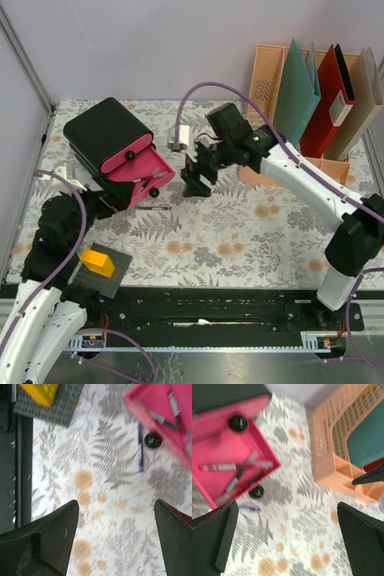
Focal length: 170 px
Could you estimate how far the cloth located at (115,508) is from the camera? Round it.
about 37cm
